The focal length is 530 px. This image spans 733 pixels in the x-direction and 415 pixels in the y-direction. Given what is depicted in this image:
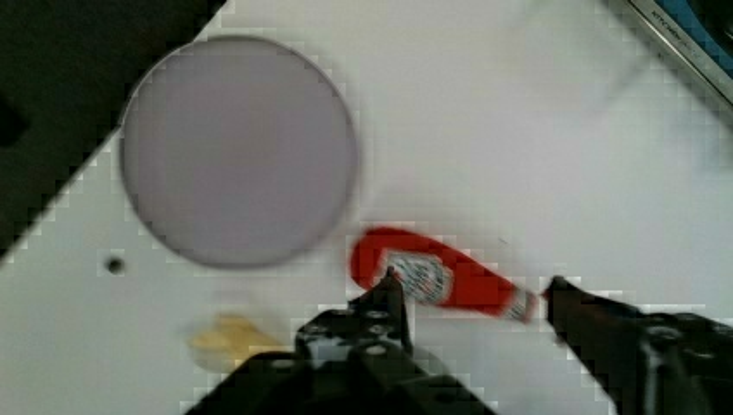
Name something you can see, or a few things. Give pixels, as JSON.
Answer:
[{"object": "bottle", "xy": [441, 284]}]

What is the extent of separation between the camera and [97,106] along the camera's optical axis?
1.353m

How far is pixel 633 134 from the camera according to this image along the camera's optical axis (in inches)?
22.02

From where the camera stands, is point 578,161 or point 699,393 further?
point 578,161

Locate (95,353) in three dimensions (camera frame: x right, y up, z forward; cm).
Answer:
(-28.7, -15.6, 55.1)

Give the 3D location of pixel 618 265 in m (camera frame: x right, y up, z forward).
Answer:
(0.256, -0.067, 0.562)

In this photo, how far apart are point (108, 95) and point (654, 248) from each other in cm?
128.9

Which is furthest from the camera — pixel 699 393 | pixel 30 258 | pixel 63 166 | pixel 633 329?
pixel 63 166

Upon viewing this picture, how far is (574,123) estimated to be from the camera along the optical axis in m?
0.566

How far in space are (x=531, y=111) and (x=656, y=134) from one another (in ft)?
0.425

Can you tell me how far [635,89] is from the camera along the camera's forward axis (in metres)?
0.560

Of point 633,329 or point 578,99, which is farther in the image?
point 578,99

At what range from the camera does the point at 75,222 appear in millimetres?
549

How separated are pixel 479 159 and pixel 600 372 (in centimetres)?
43.4

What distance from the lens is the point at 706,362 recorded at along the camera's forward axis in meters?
0.106

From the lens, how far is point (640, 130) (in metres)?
0.560

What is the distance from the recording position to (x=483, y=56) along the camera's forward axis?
57.3 centimetres

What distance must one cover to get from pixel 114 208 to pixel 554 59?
1.593ft
